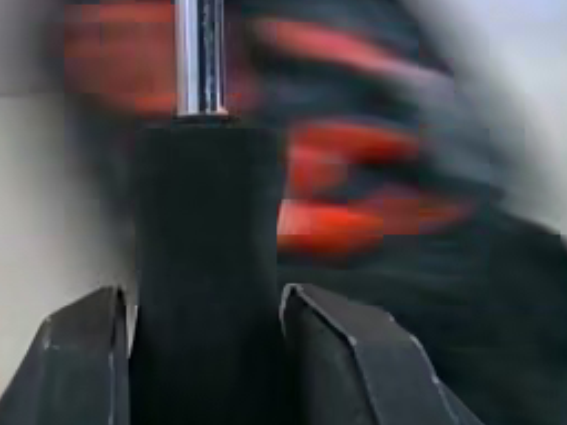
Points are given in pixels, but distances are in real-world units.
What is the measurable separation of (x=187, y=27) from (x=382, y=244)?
7.87 inches

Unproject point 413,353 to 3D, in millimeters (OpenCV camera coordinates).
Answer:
(11, 13, 81)

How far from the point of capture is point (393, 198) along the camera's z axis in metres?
0.313

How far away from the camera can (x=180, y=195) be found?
0.297ft

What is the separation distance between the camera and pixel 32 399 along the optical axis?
0.071 meters

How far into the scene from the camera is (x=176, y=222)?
9.0 centimetres

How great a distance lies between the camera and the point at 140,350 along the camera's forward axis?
0.087m

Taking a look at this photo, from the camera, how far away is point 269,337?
0.088m

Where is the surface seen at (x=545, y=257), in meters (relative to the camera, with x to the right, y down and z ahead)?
(0.099, 0.018, 0.355)

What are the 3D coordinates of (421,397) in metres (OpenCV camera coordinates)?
(0.011, 0.015, 0.073)

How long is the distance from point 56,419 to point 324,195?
229 millimetres

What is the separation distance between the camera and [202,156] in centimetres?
9.2

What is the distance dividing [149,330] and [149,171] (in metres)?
0.017

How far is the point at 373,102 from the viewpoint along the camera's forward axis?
334 mm

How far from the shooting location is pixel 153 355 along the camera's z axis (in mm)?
86
